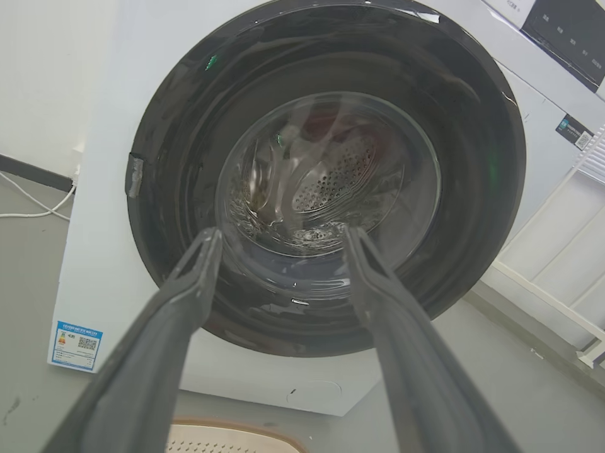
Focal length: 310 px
In this image, the depth of point column 497, row 216 is roughly 42.2 cm.
The distance separating point column 196, row 38 and point column 345, row 210 is roughly 30.7 cm.
The camera's distance to point column 2, row 103 comes out to 80.0 cm.
From the viewpoint of this photo, point column 169, row 136 is 33.4 cm away.
